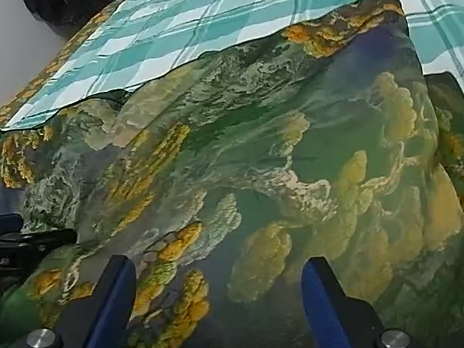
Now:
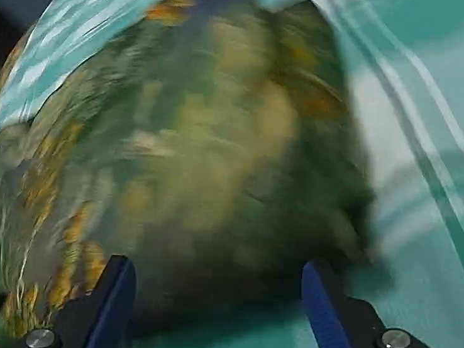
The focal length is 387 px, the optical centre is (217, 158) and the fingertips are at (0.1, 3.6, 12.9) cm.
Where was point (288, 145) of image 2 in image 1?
[455, 243]
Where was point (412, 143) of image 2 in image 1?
out of view
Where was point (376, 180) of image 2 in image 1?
out of view
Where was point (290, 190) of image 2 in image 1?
[448, 290]
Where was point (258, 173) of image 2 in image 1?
[421, 262]
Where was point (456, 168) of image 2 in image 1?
out of view
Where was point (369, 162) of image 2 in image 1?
out of view
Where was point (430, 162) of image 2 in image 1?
out of view
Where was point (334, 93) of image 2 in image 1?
out of view
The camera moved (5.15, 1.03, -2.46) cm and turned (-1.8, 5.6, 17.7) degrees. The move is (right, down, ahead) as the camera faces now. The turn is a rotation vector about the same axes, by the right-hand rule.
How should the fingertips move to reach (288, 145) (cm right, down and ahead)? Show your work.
In image 1: (455, 243)
Lens distortion: too large to triangulate
Estimated depth ≈ 16.4 cm
Right of the camera = (x - centre x) × depth / focal length = (288 - 217) × 16.4 / 387 = 3.0 cm
Down from the camera = (y - centre y) × depth / focal length = (145 - 158) × 16.4 / 387 = -0.6 cm
Offset = (right, down, depth) - fingertips = (3.0, -0.6, 16.4) - (0.1, 3.6, 12.9) = (2.9, -4.2, 3.5) cm
Between the fingers? no
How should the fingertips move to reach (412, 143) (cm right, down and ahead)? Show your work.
In image 1: out of view, so can't triangulate
Estimated depth ≈ 16.8 cm
Right of the camera ≈ 9.3 cm
Down from the camera ≈ -0.7 cm
Offset = (right, down, depth) - fingertips = (9.3, -0.7, 16.8) - (0.1, 3.6, 12.9) = (9.2, -4.3, 3.9) cm
Between the fingers? no
